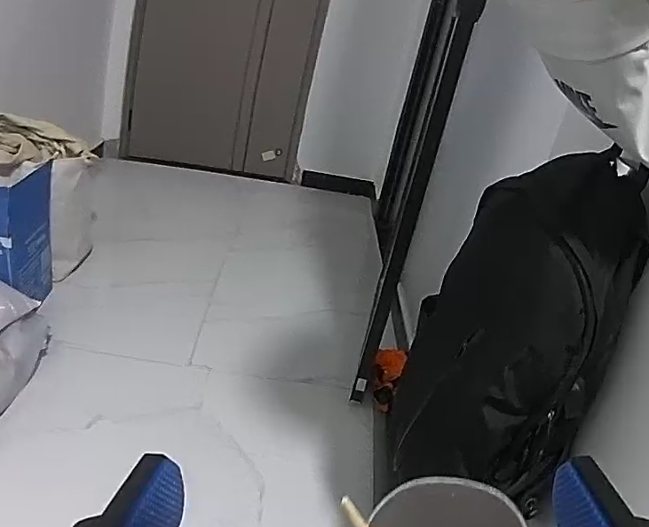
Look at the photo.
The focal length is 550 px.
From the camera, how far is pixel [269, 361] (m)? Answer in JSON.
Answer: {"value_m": 1.35}
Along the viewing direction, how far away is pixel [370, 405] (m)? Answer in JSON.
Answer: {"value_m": 1.27}
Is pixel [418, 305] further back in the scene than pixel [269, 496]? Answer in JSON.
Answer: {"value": true}
